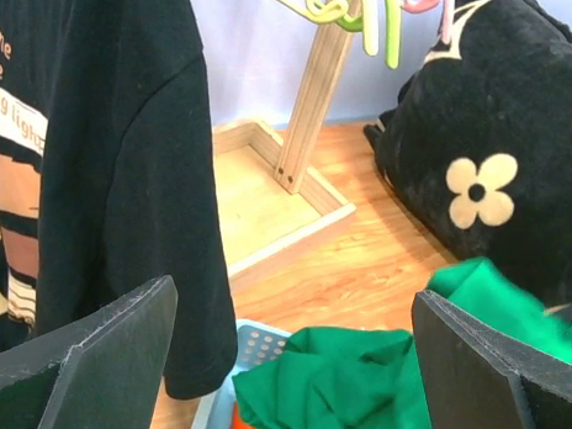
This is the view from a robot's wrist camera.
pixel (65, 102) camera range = 8.3 in.
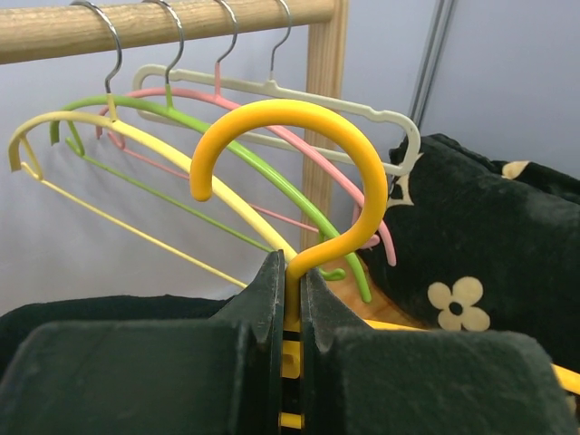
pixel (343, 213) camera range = 35.6 in.
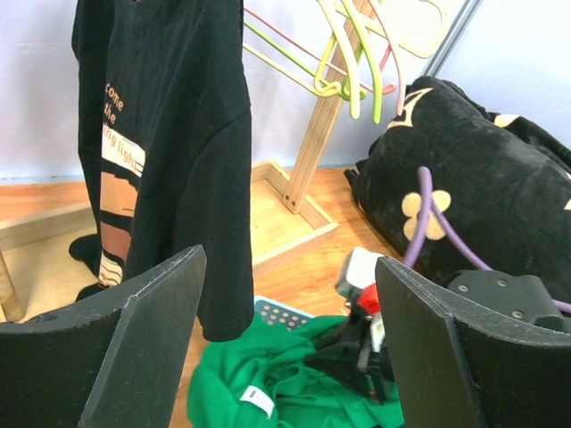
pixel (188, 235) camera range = 10.9 in.
